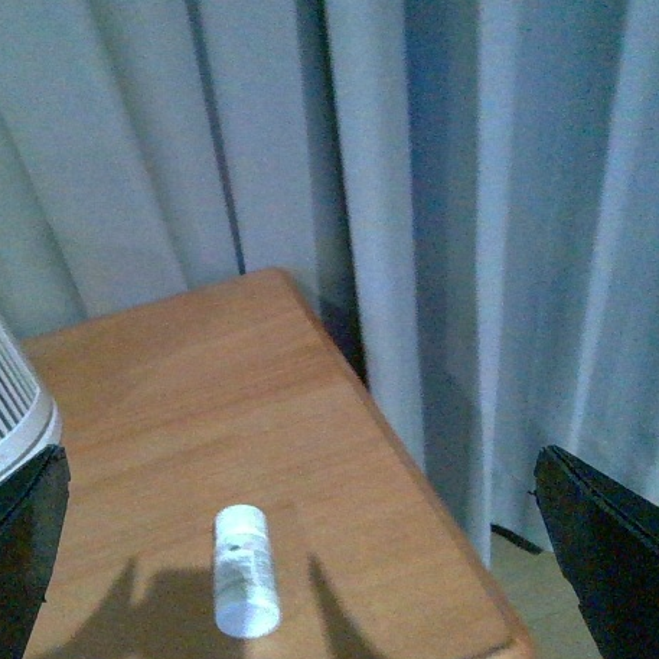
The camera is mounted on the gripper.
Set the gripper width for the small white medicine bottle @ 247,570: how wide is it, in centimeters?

2.8 cm.

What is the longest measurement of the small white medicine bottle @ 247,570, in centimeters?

6.4 cm.

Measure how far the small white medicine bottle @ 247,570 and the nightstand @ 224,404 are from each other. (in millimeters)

155 mm.

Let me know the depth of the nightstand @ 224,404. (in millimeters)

402 mm.

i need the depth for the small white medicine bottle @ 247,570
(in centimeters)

25.9 cm.

